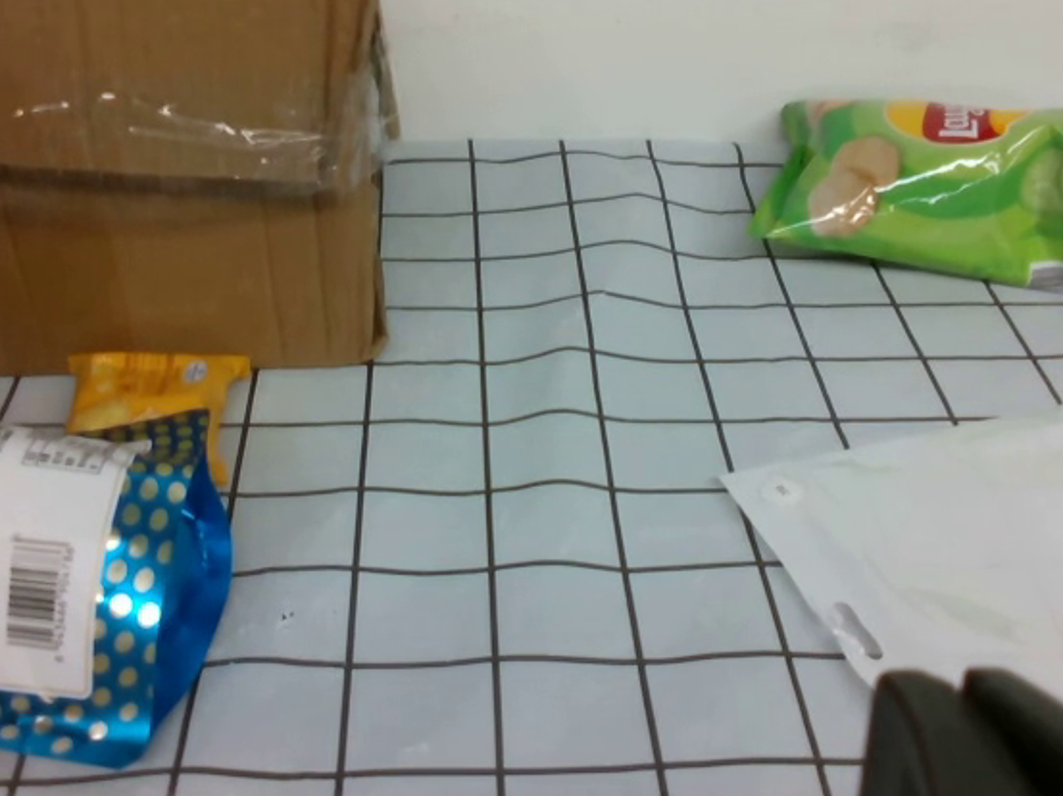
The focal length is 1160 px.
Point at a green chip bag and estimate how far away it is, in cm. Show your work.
Pixel: (942, 187)
Edges: (929, 270), (934, 103)
Apparent size = √((934 − 929)² + (270 − 103)²) = 167 px
Real size ≈ 7.8 cm
Depth = focal length × real size / apparent size = 1160 × 7.8 / 167 = 54.2 cm
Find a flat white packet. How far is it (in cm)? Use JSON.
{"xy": [954, 552], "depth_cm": 44.1}
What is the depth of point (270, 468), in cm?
45.2
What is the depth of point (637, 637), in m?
0.40
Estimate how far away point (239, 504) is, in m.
0.43
